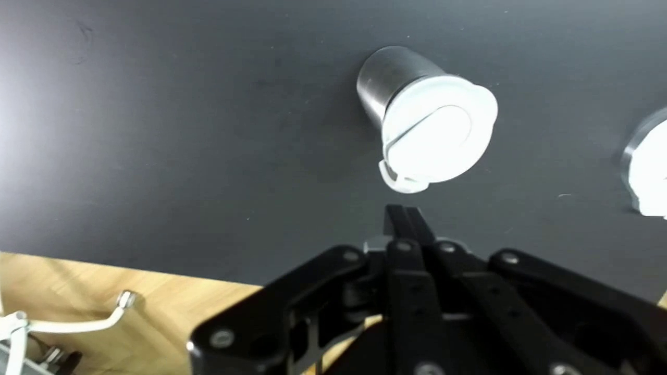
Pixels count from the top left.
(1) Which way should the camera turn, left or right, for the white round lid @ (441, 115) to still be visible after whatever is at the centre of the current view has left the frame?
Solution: Right
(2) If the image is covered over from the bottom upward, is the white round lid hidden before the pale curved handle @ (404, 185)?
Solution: No
